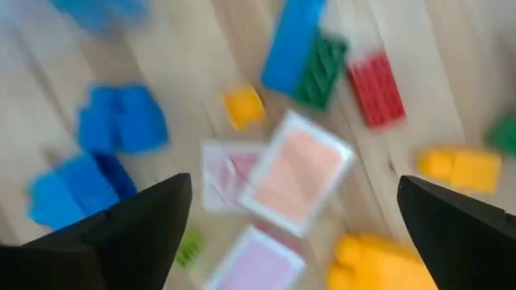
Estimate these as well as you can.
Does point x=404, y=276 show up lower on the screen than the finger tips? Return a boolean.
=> True.
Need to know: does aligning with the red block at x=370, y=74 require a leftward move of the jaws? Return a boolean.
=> False
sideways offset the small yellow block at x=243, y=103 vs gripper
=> Left by 3.3 cm.
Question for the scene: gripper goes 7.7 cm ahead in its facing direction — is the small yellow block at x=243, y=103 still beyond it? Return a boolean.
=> True
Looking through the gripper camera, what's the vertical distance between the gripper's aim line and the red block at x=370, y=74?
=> Up by 1.6 cm.
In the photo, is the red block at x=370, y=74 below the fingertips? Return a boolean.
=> False.
